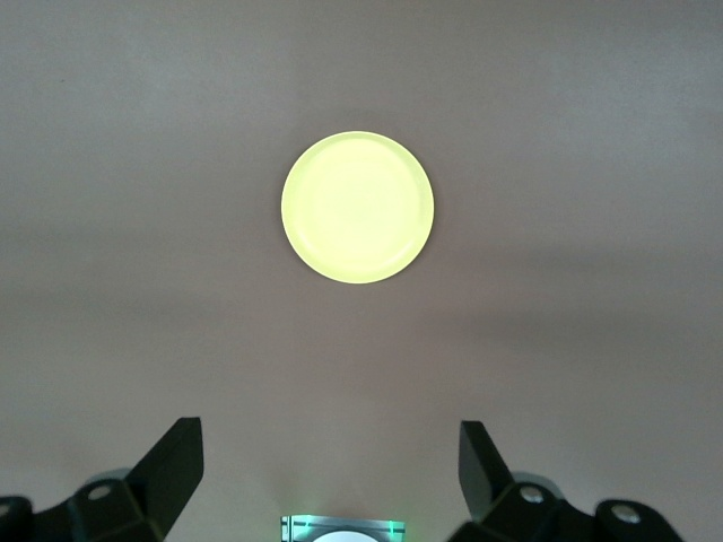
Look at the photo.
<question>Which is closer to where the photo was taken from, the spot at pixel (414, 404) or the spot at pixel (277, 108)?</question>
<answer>The spot at pixel (277, 108).</answer>
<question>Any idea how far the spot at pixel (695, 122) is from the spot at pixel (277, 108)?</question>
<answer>Around 19 inches.</answer>
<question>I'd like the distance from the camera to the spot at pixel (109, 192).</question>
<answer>Around 21 inches.</answer>
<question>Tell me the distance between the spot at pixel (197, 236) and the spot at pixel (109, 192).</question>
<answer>Around 5 inches.</answer>
